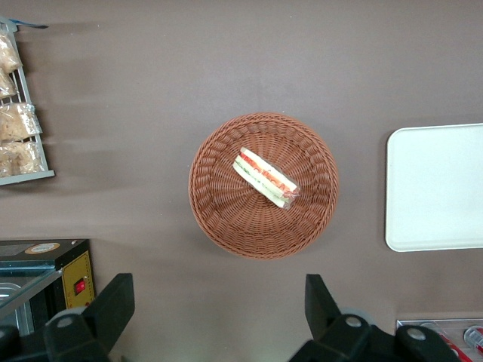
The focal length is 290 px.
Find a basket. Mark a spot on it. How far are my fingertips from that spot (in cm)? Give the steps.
Where the fingertips would meet: pixel (221, 278), depth ≈ 16.3 cm
Basket: pixel (226, 219), depth ≈ 62.8 cm
Ahead = object depth - fingertip depth = 62.8 - 16.3 = 46.5 cm
Right of the fingertips ≈ -2.5 cm
Down from the fingertips ≈ 2.2 cm
Straight-line distance = sqrt(ahead^2 + right^2 + down^2) = sqrt(46.5^2 + (-2.5)^2 + 2.2^2) = 46.6 cm
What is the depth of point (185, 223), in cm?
65.2
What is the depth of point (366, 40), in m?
0.576
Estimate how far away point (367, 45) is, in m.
0.578
